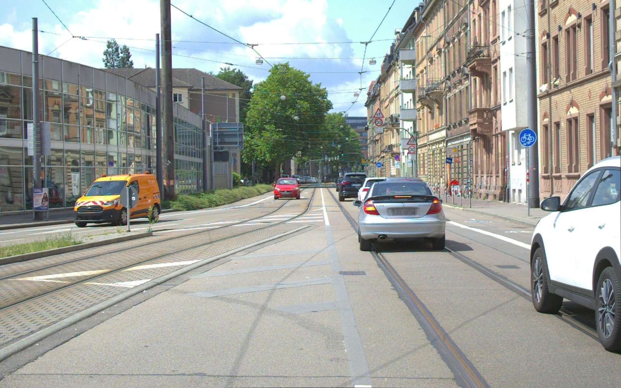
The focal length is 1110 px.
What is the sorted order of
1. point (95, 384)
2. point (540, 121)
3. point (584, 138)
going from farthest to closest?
point (540, 121) > point (584, 138) > point (95, 384)

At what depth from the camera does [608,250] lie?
31.3 ft

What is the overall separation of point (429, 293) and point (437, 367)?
5.20 metres

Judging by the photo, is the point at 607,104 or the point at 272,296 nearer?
the point at 272,296

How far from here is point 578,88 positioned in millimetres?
40558

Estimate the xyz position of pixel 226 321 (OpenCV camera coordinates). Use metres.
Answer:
(-0.83, 1.33, 11.31)

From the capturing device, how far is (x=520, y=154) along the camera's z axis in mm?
53407

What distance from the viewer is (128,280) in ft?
51.8

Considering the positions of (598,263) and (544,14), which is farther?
(544,14)

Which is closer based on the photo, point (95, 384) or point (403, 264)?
point (95, 384)

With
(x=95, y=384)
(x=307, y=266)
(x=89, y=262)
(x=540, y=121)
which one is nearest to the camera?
(x=95, y=384)

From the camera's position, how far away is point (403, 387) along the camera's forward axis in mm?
7878

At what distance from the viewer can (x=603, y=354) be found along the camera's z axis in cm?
917

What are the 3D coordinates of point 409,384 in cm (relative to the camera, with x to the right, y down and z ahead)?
(74, 140, 805)

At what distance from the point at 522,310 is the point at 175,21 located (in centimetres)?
4446

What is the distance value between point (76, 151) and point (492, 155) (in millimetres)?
24123

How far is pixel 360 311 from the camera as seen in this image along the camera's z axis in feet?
39.7

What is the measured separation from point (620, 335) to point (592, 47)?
3077 centimetres

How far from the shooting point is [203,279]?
1582 centimetres

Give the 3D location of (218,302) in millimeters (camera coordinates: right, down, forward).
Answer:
(-1048, 1301, 12961)

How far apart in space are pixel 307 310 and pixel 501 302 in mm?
2308

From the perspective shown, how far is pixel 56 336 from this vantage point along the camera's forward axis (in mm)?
10256

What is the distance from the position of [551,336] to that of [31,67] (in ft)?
135
